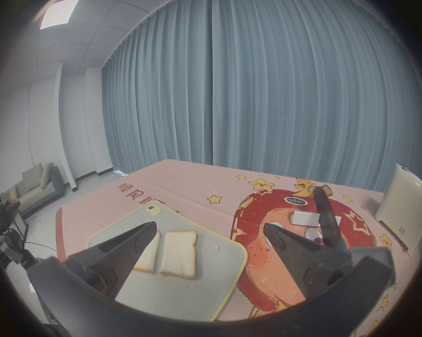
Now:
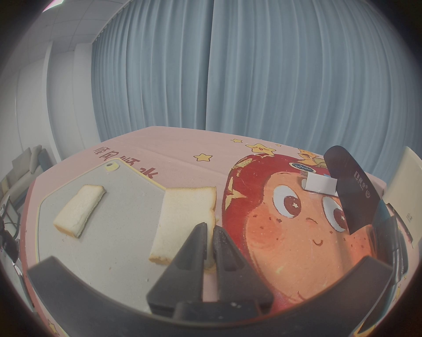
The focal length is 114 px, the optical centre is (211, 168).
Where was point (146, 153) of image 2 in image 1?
[168, 194]
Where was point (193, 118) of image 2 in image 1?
[201, 146]
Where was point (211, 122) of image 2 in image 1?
[218, 150]
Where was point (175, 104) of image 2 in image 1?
[183, 133]
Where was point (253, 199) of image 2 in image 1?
[251, 235]
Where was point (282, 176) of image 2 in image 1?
[276, 213]
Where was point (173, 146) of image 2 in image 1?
[189, 187]
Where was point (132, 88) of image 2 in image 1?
[143, 117]
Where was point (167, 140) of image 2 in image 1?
[183, 179]
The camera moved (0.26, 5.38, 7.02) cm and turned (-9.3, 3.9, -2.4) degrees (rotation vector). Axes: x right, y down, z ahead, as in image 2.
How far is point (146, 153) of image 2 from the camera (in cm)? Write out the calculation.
Same point in image 1: (168, 194)
Lens distortion: too large to triangulate
Depth by eye ≈ 23.7 cm
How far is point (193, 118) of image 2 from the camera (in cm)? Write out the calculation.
Same point in image 1: (201, 146)
Lens distortion: small
With the camera's turn undone = (201, 146) rotated by (9.3, -3.9, 2.4) degrees = (194, 125)
Parallax in y = 125 − 118 = 7 px, too small to triangulate
Depth by eye ≈ 94.0 cm
